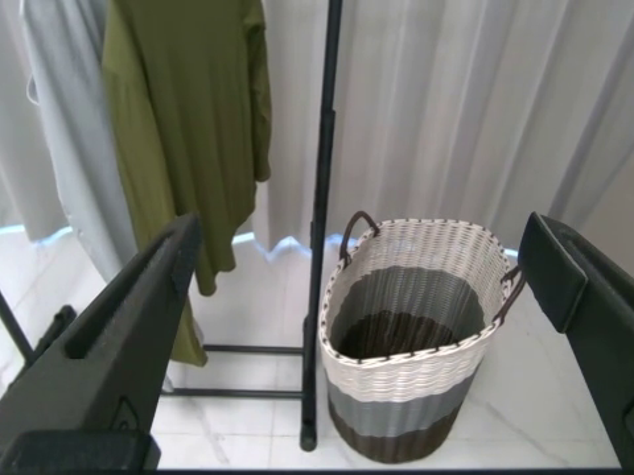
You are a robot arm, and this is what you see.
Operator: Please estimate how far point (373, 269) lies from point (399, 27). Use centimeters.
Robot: approximately 69.9 cm
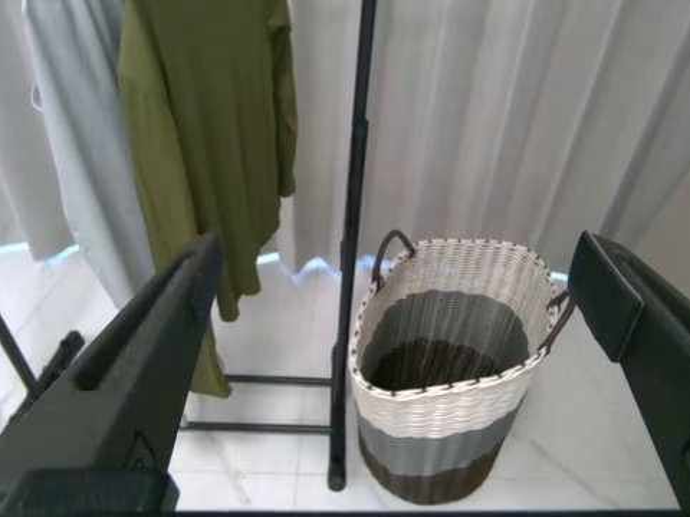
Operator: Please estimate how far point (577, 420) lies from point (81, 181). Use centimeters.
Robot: approximately 124.2 cm
